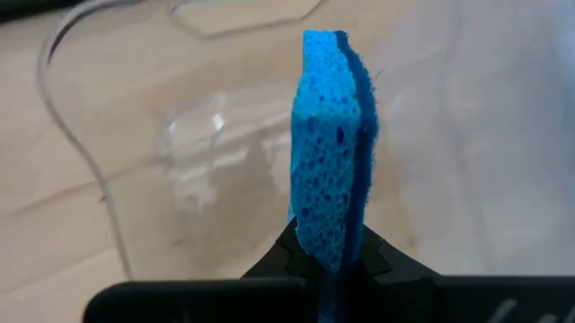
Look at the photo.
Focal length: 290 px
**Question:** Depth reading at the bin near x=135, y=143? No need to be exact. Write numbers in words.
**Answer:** Two hundred one millimetres.

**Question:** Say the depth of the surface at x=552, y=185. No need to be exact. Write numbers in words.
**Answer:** Two hundred seventy-seven millimetres.

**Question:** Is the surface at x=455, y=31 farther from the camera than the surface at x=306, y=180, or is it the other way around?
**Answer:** The surface at x=455, y=31.

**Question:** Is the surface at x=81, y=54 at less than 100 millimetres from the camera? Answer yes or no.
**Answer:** No.

